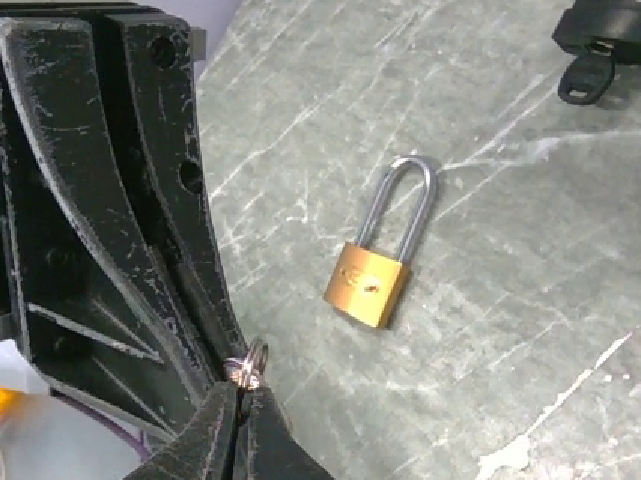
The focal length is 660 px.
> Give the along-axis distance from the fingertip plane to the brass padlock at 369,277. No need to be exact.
about 22cm
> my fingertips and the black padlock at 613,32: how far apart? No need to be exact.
about 30cm
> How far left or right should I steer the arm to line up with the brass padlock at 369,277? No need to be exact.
right 7cm
